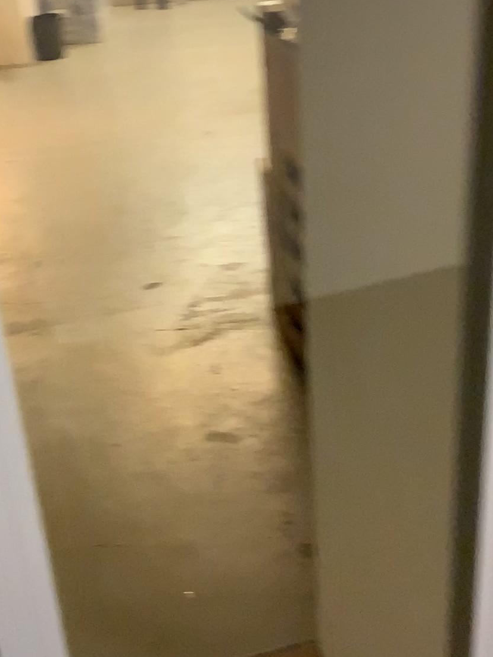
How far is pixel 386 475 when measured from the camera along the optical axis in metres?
1.45

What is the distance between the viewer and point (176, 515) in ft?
9.22

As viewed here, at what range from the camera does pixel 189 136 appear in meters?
2.95

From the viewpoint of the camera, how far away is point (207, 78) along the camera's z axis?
9.38 ft

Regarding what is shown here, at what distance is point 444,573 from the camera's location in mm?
1256

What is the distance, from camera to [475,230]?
3.64 ft

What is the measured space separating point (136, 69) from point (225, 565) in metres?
1.46

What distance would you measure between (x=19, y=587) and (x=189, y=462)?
2202 mm

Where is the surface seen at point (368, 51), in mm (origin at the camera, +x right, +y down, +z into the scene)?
(142, -323, 1109)

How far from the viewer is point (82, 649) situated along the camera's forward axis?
93.8 inches

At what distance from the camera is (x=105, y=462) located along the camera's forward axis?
308cm

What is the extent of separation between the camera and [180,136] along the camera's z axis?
9.67ft

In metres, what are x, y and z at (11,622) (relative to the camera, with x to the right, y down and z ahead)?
(-0.21, 0.26, 0.83)

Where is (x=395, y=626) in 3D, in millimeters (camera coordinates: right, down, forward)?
(238, 482, 1568)
